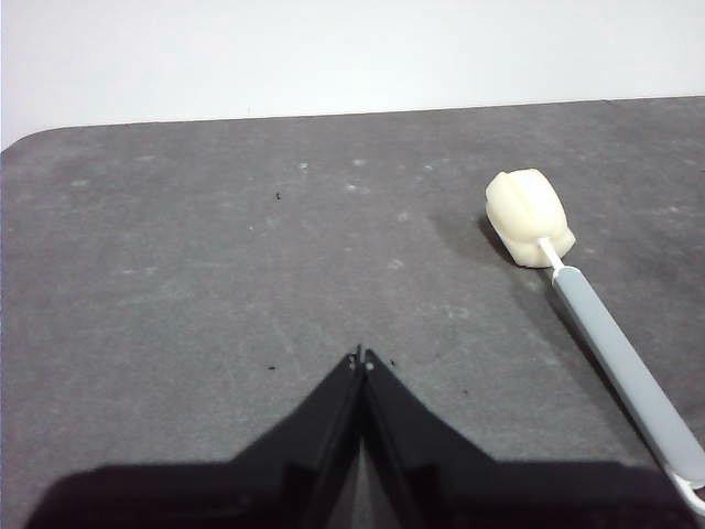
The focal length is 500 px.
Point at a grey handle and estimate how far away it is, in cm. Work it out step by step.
Pixel: (669, 435)
Opposite edges: (615, 387), (645, 367)
Apparent size = √((645 − 615)² + (387 − 367)²) = 36 px
Actual size ≈ 1.9 cm
Depth = focal length × actual size / apparent size = 500 × 1.9 / 36 = 26.4 cm
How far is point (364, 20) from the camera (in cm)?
66.3
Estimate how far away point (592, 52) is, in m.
0.720
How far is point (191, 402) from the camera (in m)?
0.272
